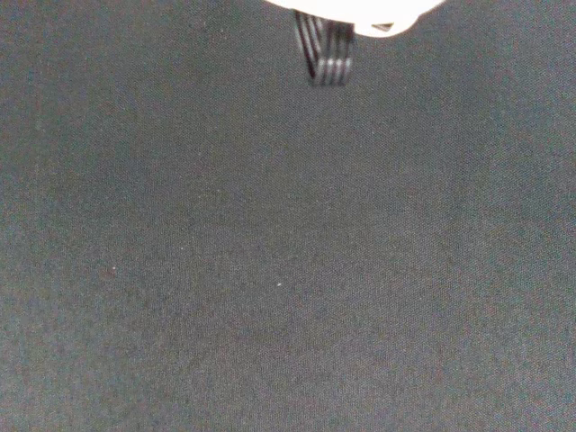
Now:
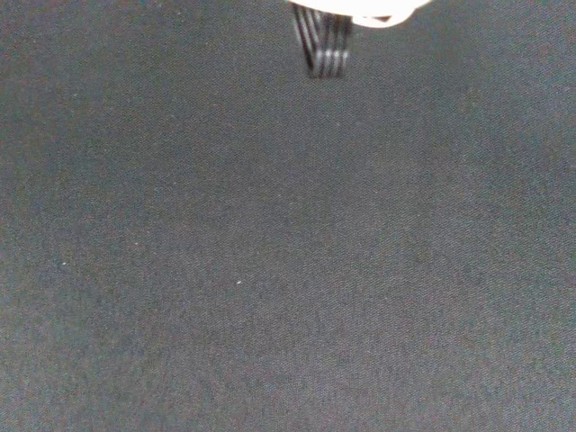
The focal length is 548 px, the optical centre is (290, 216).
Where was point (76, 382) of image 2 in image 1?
[124, 382]
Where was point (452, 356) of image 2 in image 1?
[485, 354]
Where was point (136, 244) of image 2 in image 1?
[182, 249]
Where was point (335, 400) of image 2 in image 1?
[373, 397]
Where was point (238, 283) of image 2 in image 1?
[279, 285]
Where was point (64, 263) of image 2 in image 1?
[114, 267]
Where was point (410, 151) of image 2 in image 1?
[442, 157]
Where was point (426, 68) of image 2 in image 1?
[456, 79]
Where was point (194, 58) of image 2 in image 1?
[236, 72]
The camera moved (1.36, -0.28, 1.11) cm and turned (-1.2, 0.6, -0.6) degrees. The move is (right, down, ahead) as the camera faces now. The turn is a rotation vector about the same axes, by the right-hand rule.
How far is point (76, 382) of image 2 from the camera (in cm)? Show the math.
In image 1: (124, 382)
Lens distortion: small
Without the rotation = (124, 382) rotated by (1.2, -0.6, 0.6) degrees = (117, 368)
Disparity in x = 117 − 76 = 41 px
Pixels from centre = 117 − 290 = -173 px
Depth = (focal length × move right − pixels from centre × move ahead) ÷ disparity = (548 × 1.36 − (-173) × 1.11) ÷ 41 = (745.28 − (-192.03)) ÷ 41 = 937.31 ÷ 41 = 22.9 cm
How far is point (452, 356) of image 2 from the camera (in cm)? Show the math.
In image 1: (485, 354)
Lens distortion: small
Without the rotation = (485, 354) rotated by (1.2, -0.6, 0.6) degrees = (476, 343)
Disparity in x = 476 − 452 = 24 px
Pixels from centre = 476 − 290 = 186 px
Depth = (focal length × move right − pixels from centre × move ahead) ÷ disparity = (548 × 1.36 − 186 × 1.11) ÷ 24 = (745.28 − 206.46) ÷ 24 = 538.82 ÷ 24 = 22.5 cm
